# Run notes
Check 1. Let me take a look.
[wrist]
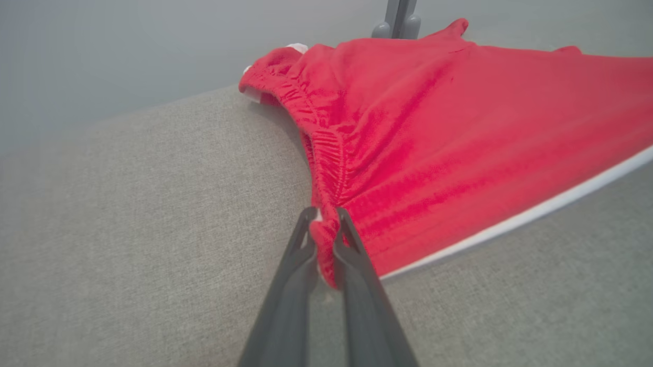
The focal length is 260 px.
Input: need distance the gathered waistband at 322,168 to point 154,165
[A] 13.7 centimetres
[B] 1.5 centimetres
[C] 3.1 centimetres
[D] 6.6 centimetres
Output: A
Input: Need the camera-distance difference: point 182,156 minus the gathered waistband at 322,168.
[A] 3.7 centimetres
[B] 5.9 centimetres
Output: B
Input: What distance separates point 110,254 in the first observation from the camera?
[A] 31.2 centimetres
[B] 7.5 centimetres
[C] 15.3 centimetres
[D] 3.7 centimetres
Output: C
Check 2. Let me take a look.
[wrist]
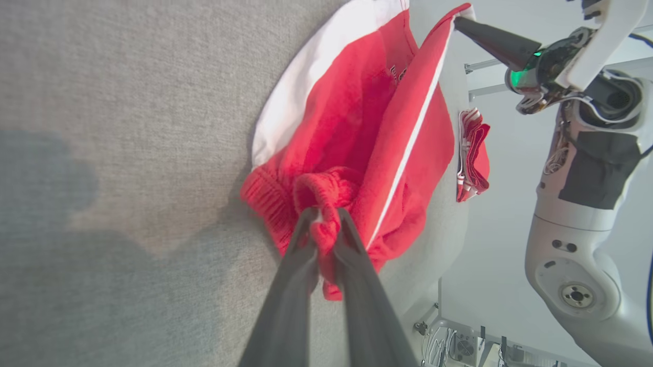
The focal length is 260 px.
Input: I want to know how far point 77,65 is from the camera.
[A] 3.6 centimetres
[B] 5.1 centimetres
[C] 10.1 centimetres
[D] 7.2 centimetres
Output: C
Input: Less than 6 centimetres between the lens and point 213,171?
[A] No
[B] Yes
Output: A
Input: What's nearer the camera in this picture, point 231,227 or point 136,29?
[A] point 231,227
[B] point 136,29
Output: B
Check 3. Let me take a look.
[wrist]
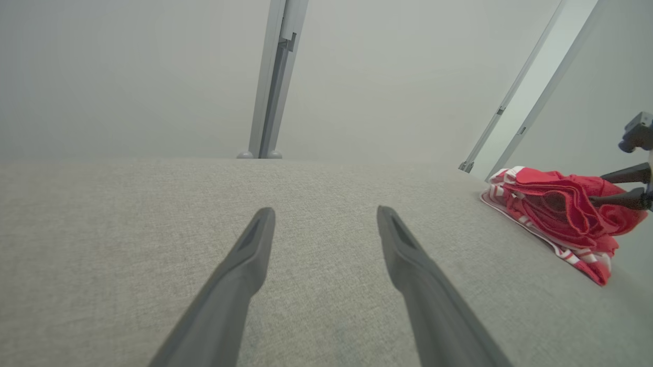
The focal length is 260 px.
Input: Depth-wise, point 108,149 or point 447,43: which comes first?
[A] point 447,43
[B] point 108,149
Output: B
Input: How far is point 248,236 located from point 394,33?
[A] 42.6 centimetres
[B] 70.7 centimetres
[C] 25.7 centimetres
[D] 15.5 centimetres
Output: B
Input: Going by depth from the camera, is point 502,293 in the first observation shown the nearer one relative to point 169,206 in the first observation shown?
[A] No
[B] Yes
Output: B
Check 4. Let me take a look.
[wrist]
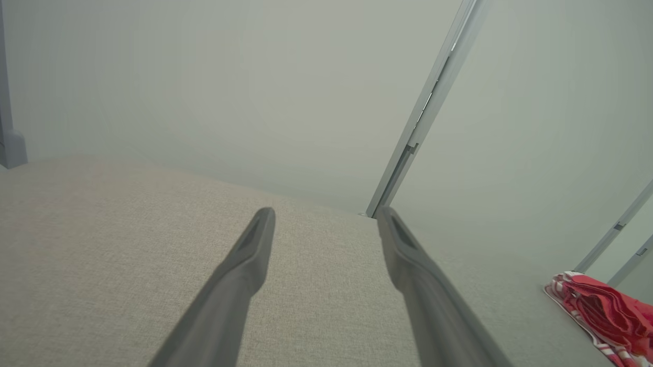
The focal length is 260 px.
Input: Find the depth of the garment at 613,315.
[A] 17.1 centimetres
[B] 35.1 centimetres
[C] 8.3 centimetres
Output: B
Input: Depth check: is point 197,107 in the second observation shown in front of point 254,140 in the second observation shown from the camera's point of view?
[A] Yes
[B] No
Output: A
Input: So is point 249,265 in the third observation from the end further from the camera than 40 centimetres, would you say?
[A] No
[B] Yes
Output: A
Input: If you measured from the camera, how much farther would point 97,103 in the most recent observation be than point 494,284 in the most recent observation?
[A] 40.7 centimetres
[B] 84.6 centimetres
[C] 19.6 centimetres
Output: C
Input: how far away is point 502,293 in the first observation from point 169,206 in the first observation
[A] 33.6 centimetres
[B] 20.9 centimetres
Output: B
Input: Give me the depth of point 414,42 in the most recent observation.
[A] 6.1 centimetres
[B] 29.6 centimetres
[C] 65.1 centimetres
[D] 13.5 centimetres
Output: C
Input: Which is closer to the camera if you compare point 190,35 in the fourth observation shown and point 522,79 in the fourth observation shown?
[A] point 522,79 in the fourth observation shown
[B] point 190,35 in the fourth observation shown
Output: B
